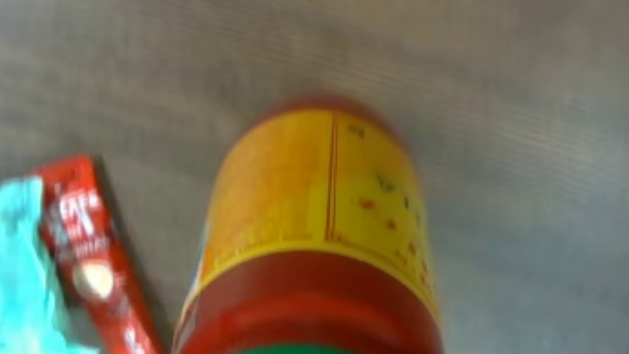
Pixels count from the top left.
From the viewpoint of this photo, the surface at (544, 6) is 0.23 metres away.
Measured from the camera, the surface at (476, 249) is 0.26 metres away.
From the lens, the surface at (161, 95) is about 0.23 metres away.
The camera's distance to the surface at (515, 181) comes out to 0.25 metres.
In this image, the depth of the surface at (101, 174) is roughly 0.24 metres.
